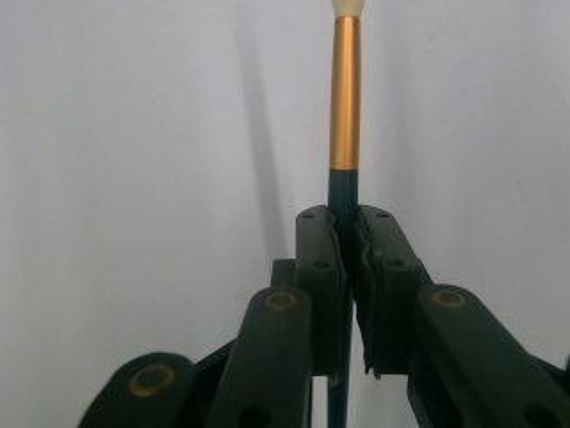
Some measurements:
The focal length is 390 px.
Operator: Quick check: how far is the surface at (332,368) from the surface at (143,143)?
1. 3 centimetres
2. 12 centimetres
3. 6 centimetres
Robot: 2. 12 centimetres
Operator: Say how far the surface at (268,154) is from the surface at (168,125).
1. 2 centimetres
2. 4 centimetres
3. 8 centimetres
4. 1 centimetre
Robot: 2. 4 centimetres
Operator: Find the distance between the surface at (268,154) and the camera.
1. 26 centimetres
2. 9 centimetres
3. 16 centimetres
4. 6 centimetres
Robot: 3. 16 centimetres
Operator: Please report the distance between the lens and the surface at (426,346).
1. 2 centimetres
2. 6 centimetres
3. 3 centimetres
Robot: 2. 6 centimetres
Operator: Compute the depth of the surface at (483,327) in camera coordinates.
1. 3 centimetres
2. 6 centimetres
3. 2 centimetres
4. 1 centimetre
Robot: 2. 6 centimetres
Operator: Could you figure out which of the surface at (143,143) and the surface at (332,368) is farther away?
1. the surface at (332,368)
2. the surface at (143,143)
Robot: 2. the surface at (143,143)
